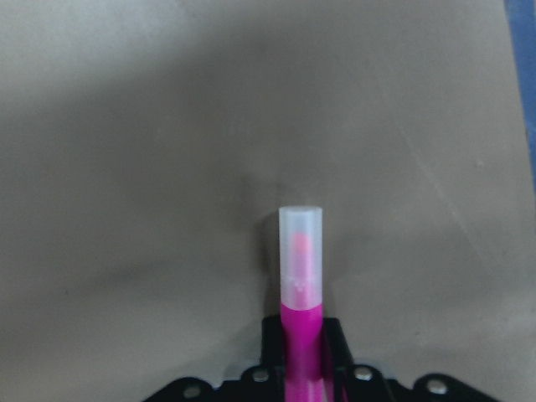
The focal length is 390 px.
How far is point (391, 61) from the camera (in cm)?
13.8
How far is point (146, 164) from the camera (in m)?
0.144
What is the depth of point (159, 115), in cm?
14.0
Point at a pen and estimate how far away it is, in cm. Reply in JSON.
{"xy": [300, 222], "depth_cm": 13.5}
